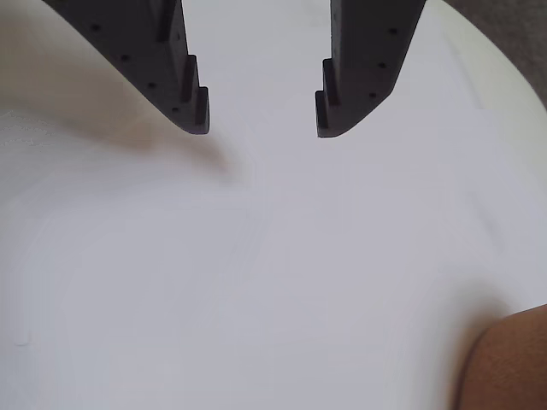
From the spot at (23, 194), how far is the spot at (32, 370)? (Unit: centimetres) 8.0
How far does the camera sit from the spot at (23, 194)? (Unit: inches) 4.0
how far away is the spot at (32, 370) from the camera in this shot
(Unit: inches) 3.4
